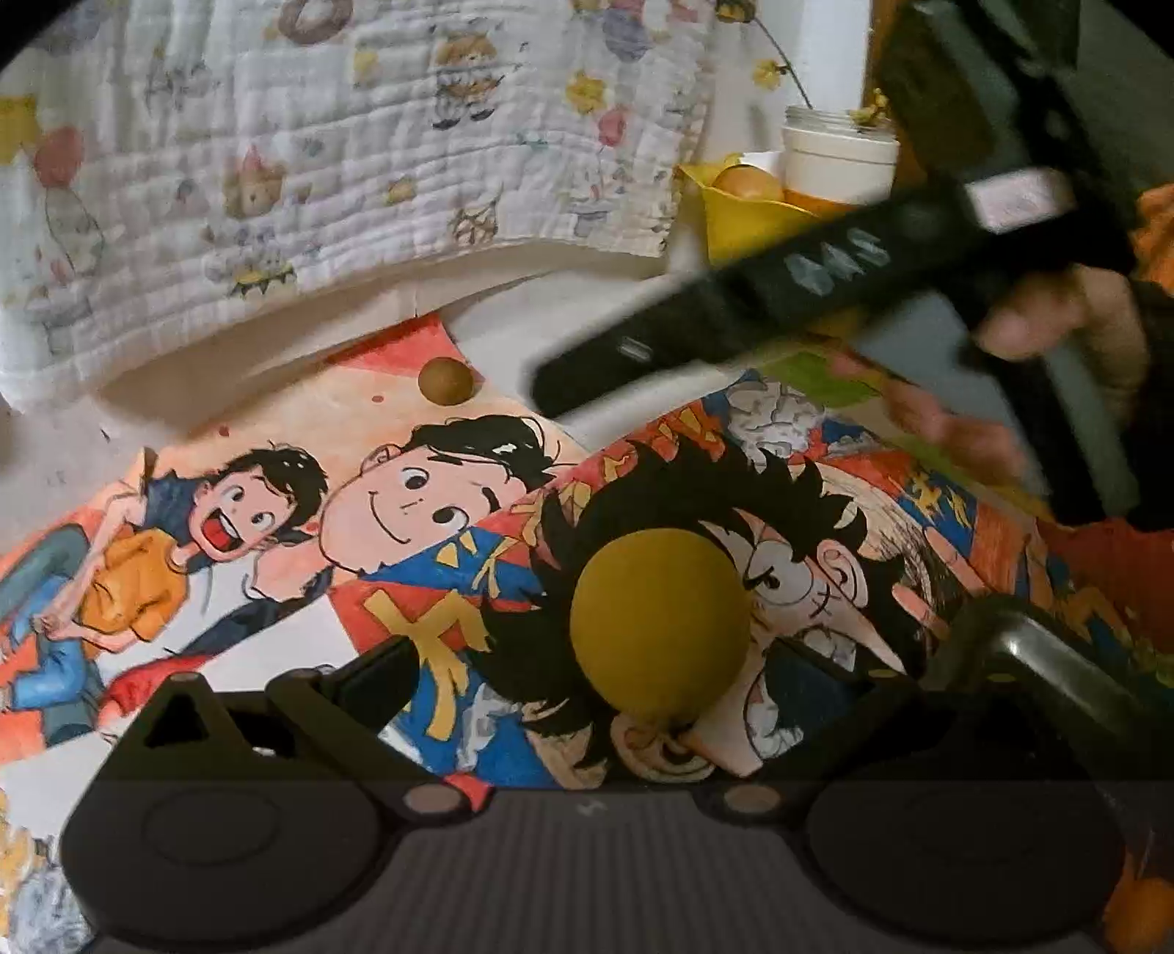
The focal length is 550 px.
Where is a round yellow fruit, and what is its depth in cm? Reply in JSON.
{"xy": [658, 621], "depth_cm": 15.2}
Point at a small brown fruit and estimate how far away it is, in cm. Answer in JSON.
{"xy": [445, 380], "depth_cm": 28.3}
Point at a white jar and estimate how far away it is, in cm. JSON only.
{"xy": [837, 158], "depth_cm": 27.1}
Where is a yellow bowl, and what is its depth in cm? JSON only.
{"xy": [734, 213], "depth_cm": 31.0}
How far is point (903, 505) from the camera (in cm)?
23.7
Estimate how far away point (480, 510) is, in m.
0.240
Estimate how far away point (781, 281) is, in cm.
10.8
